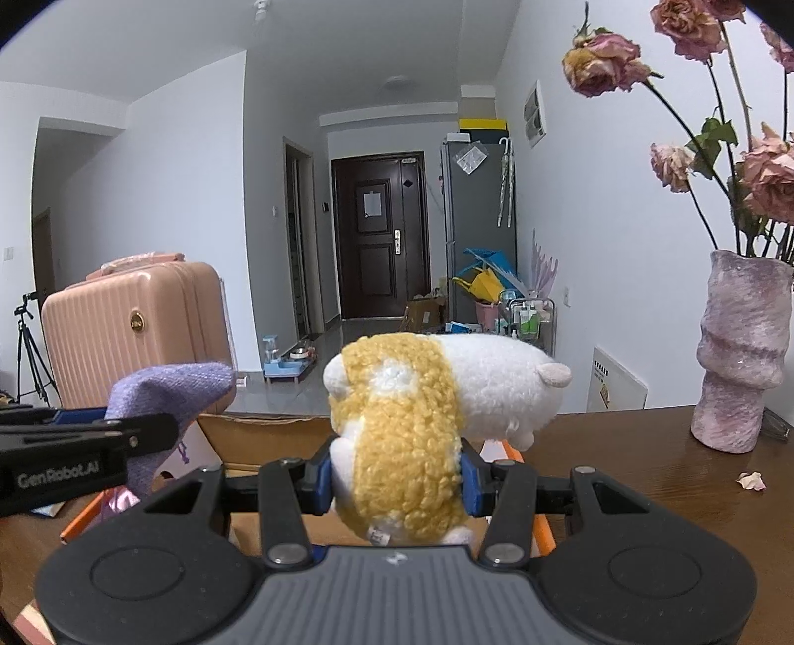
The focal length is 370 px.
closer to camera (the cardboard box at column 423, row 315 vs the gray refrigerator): the gray refrigerator
